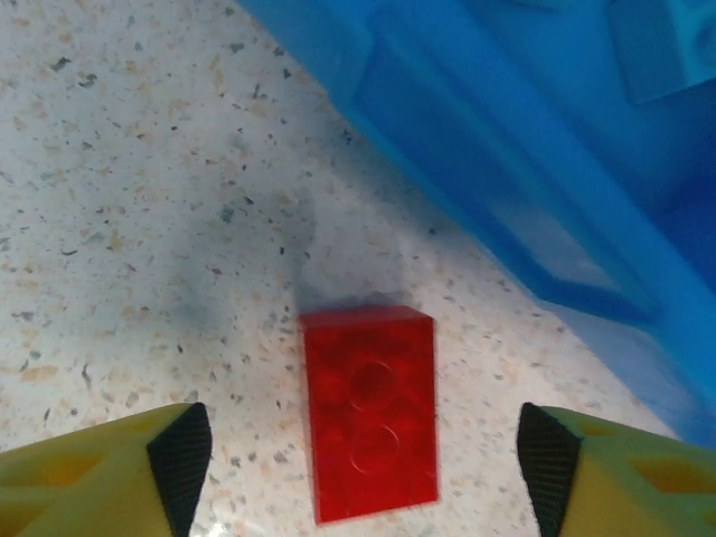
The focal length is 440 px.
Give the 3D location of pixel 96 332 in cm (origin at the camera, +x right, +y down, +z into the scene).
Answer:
(-6.6, 1.6, 11.0)

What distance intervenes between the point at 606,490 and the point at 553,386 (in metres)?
0.085

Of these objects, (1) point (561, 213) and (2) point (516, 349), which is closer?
(1) point (561, 213)

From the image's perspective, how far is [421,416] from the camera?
0.355ft

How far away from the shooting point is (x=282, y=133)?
11.7 centimetres

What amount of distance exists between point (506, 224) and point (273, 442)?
0.085 metres

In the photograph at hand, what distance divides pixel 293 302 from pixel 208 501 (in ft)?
0.196

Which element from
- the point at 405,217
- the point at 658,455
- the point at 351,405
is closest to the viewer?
the point at 658,455

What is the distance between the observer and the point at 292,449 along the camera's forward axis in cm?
12.3

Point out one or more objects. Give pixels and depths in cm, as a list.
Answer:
- desk [113,224]: 10.9 cm
- red brick [369,430]: 10.5 cm

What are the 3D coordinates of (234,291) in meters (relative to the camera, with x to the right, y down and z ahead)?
(-0.033, 0.006, 0.117)

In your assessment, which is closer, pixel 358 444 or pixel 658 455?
pixel 658 455

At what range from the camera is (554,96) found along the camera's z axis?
13.1 centimetres

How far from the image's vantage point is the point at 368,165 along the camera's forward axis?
12.3cm

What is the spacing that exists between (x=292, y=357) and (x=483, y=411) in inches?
2.48

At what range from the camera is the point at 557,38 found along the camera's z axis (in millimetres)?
130

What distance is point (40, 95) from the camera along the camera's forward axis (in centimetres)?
10.3

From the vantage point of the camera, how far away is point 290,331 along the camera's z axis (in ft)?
0.396
